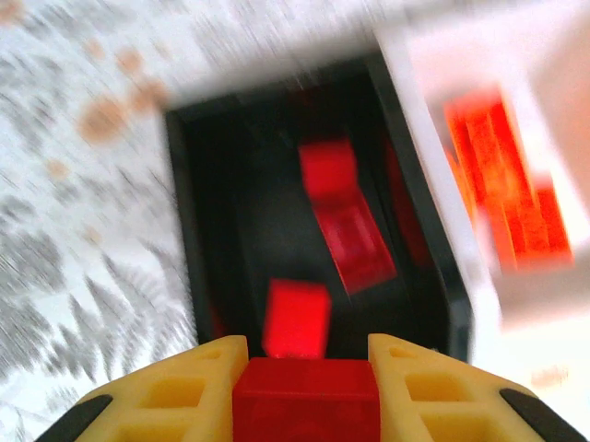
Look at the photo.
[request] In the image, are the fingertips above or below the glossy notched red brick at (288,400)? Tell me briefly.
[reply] The fingertips appear above the glossy notched red brick at (288,400) in the image.
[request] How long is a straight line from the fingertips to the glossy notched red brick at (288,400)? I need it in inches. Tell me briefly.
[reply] It's 1.2 inches.
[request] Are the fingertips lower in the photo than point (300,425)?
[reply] No.
